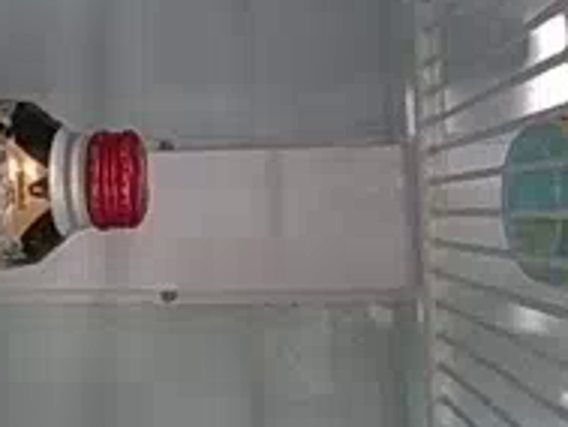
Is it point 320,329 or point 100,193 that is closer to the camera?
point 100,193

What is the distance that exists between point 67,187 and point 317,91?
8.24 inches

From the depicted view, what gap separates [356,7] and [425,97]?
2.75 inches

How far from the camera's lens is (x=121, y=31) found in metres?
0.390

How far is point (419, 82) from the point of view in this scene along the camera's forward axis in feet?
1.258

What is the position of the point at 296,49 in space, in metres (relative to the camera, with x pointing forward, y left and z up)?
(0.396, -0.006, 0.100)

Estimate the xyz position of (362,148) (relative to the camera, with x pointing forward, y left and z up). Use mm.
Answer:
(394, -44, 38)

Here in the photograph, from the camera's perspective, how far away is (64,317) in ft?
1.277

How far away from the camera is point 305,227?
394mm

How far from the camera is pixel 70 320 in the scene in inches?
15.34

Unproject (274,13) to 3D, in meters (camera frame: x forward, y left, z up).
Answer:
(0.395, 0.006, 0.122)

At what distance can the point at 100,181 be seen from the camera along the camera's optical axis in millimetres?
227

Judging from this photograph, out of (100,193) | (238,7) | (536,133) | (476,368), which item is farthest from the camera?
(238,7)

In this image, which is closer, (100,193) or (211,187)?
(100,193)

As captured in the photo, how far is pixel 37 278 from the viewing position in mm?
386

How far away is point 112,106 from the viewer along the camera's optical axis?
391 millimetres

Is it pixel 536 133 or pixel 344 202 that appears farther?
pixel 344 202

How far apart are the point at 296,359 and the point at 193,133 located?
14.8 centimetres

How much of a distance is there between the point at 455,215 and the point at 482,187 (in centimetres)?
2.1

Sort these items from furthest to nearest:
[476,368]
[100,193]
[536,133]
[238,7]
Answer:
[238,7] > [476,368] > [536,133] > [100,193]

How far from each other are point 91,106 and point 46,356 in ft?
0.513

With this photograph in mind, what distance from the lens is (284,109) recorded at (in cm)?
39.8

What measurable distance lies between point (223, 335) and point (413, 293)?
4.46 inches
